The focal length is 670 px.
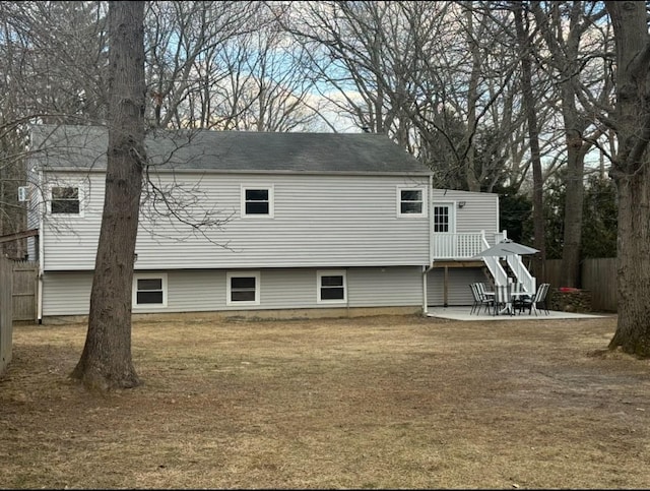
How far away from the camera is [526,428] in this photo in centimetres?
636

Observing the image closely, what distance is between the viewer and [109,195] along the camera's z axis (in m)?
8.33

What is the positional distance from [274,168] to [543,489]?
16450 mm

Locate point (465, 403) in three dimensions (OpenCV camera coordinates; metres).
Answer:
(1.60, 1.79, 7.63)

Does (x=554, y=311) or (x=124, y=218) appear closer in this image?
(x=124, y=218)

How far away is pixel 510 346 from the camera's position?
43.1 feet

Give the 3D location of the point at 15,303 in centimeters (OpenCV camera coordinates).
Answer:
(-882, 165, 1911)

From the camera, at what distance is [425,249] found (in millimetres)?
21297

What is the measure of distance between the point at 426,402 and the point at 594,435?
204 cm

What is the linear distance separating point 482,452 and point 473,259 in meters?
17.5

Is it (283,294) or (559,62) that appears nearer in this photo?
(559,62)

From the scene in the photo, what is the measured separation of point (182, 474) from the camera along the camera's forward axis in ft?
16.0

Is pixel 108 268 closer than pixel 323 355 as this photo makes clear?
Yes

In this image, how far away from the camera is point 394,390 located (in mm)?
8414

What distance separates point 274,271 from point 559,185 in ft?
47.5

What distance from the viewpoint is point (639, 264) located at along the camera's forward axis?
1115cm

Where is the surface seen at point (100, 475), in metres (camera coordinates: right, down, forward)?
(-1.62, 1.66, 4.84)

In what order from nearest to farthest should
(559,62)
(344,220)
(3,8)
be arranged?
1. (3,8)
2. (559,62)
3. (344,220)

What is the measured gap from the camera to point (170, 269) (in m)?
19.8

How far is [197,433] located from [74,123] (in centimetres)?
432

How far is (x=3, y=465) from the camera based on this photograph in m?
5.09

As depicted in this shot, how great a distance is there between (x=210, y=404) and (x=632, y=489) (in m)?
4.54

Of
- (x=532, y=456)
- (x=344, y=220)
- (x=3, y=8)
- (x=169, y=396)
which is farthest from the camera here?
(x=344, y=220)
